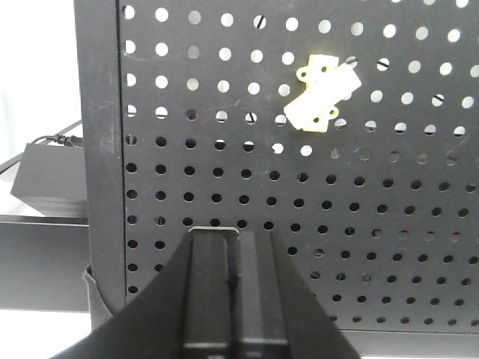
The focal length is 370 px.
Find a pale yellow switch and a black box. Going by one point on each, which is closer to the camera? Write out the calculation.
Pale yellow switch: at (322, 93), depth ~ 17.1 cm
Black box: at (49, 176), depth ~ 24.9 cm
Comparison: 17.1 < 24.9
Closer to the camera: pale yellow switch
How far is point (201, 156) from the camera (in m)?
0.20
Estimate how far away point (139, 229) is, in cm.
21.1
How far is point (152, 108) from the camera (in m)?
0.19
